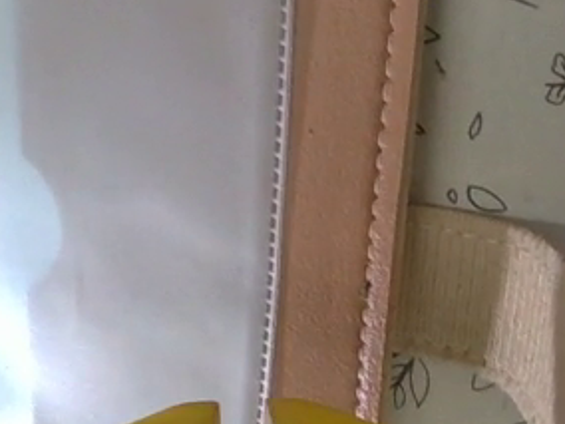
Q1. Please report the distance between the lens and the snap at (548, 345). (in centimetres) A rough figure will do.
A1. 10

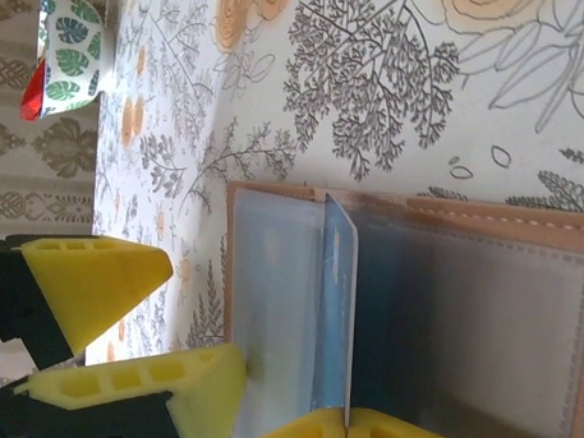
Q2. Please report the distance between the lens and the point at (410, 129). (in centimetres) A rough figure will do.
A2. 12

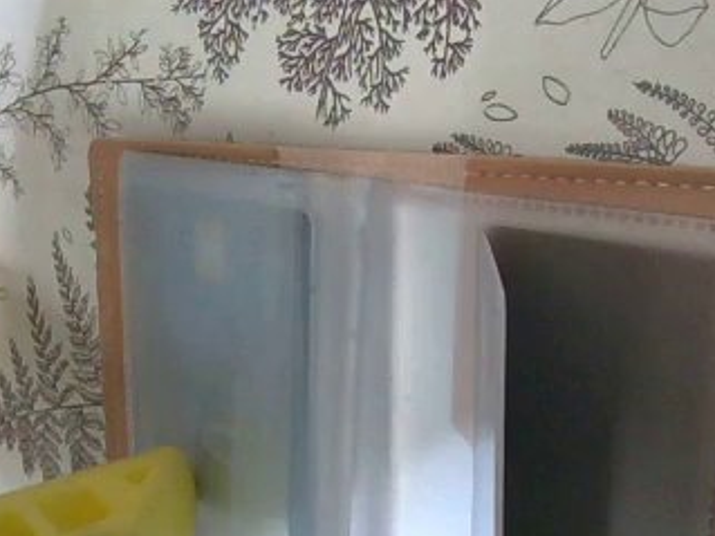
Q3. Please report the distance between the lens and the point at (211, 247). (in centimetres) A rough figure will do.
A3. 18

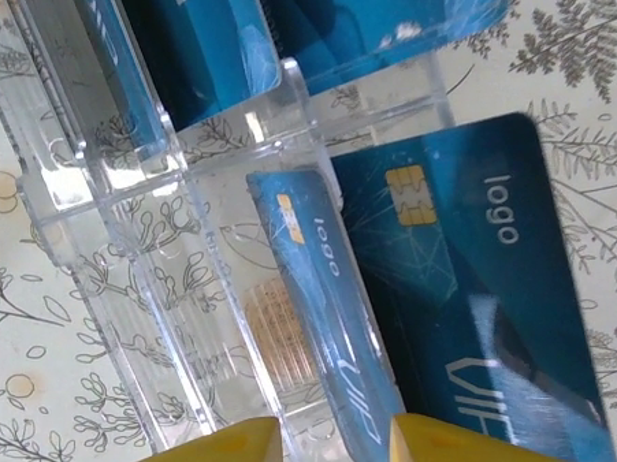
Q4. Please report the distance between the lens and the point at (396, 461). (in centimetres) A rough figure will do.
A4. 9

